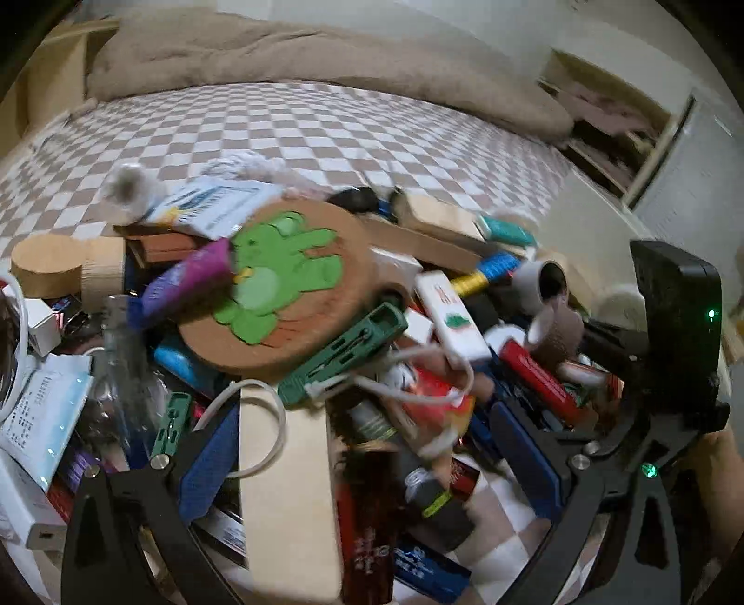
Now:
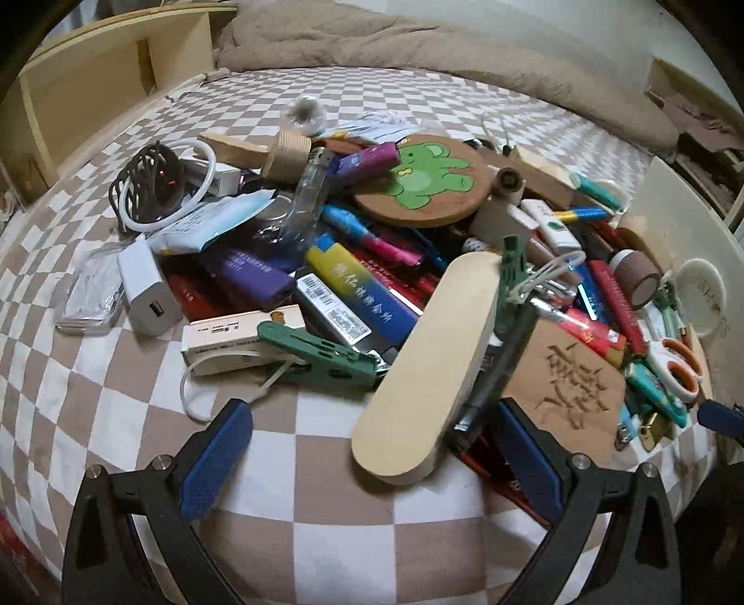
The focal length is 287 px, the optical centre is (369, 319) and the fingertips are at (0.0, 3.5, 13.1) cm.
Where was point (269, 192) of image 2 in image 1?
[85, 359]
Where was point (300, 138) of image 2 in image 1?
[112, 244]
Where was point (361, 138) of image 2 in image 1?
[191, 227]
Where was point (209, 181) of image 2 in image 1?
[24, 348]
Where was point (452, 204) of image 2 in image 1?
[312, 318]
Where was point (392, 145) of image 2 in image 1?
[222, 245]
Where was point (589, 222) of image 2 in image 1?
[499, 280]
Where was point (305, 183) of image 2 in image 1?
[109, 359]
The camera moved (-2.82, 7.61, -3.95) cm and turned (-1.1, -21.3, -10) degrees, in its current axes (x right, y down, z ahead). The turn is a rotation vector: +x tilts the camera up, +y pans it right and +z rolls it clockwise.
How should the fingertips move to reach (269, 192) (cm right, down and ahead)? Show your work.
Same point in image 1: (85, 359)
Lens distortion: too large to triangulate
Depth by eye ~ 15.9 cm
Right of the camera ~ -6.2 cm
Down from the camera ~ -7.9 cm
Offset = (right, down, depth) - fingertips = (-6.2, -7.9, 15.9) - (0.0, 3.5, 13.1) = (-6.2, -11.4, 2.8) cm
Would closing now pinch that exact spot? no
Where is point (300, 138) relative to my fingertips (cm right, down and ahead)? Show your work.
Same point in image 1: (112, 244)
Lens distortion: too large to triangulate
Depth by eye ~ 17.5 cm
Right of the camera ~ -5.0 cm
Down from the camera ~ -13.2 cm
Offset = (right, down, depth) - fingertips = (-5.0, -13.2, 17.5) - (0.0, 3.5, 13.1) = (-5.0, -16.7, 4.4) cm
Would closing now pinch that exact spot? no
